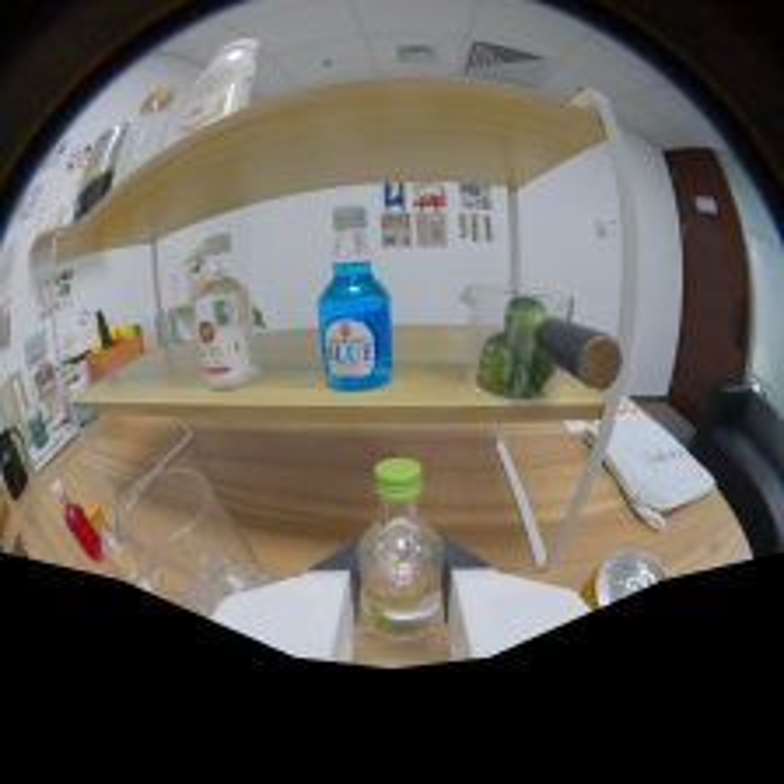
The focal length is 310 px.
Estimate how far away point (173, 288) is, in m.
1.130
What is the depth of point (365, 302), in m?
0.147
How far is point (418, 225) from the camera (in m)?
1.693
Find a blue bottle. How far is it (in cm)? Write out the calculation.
Position in the image: (355, 313)
Endpoints: (320, 299), (386, 299)
Size in pixels = 386 - 320 = 66 px
True size ~ 3.4 cm
Distance from the camera = focal length * true size / size in pixels = 310 * 3.4 / 66 = 16.0 cm
